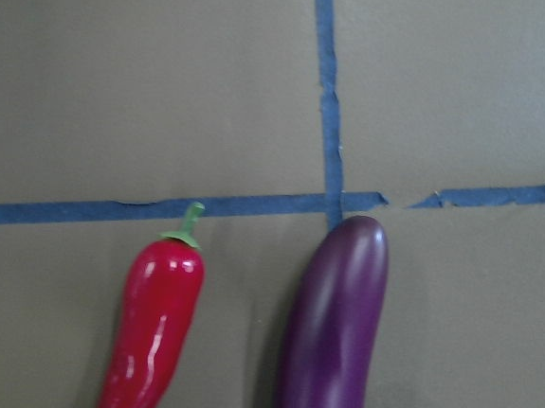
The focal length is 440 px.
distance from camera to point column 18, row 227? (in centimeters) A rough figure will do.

21 centimeters

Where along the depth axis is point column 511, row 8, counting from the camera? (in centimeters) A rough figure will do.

25 centimeters

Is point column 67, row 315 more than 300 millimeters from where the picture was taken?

no

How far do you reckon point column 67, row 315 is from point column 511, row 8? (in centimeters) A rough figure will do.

29 centimeters

